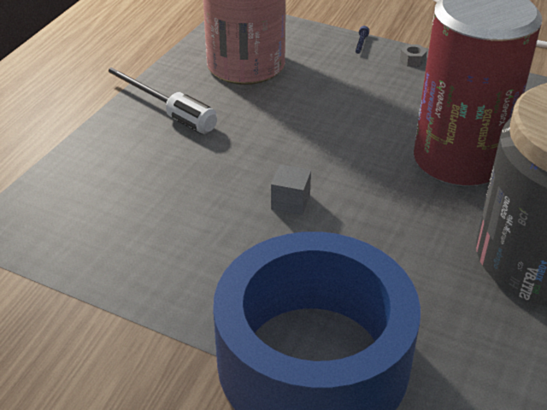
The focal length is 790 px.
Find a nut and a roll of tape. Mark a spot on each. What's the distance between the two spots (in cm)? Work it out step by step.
Nut: at (413, 55), depth ≈ 66.9 cm
Roll of tape: at (323, 285), depth ≈ 45.4 cm
Offset in the image plane ≈ 19.4 cm
Depth offset = 66.9 - 45.4 = 21.5 cm
Distance = √(offset in the image plane² + depth offset²) = √(19.4² + 21.5²) = 29.0 cm
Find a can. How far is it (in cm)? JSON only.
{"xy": [473, 85], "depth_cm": 49.6}
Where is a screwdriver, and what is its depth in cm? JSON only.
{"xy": [179, 106], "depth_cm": 59.5}
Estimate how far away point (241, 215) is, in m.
0.530
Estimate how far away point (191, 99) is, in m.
0.597
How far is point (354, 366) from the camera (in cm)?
37.7
